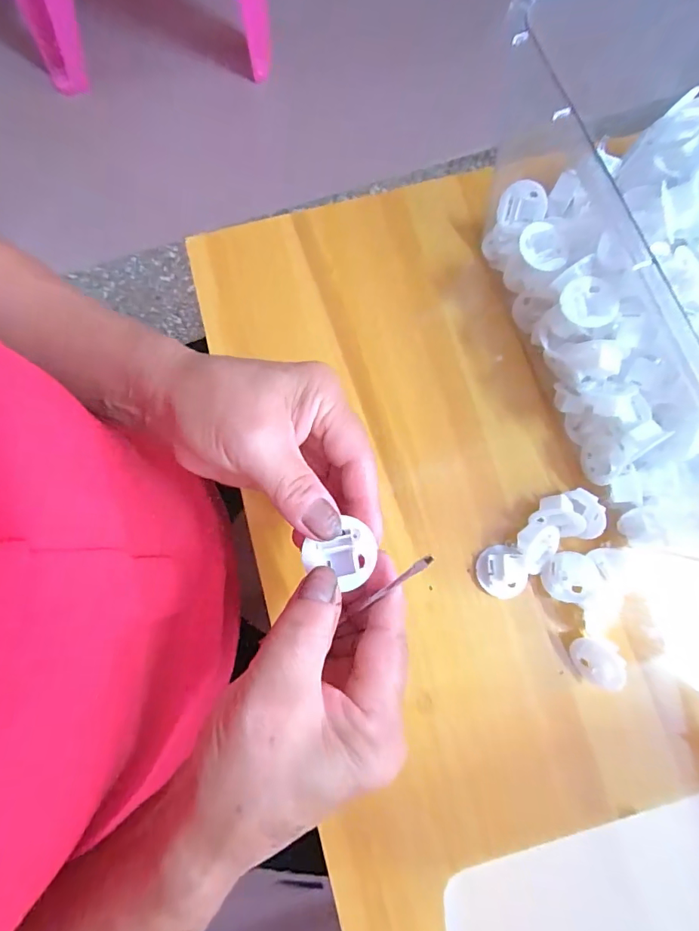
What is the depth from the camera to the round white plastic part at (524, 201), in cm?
31.3
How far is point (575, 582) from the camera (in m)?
0.28
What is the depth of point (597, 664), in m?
0.27
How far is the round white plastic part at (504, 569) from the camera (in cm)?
29.2
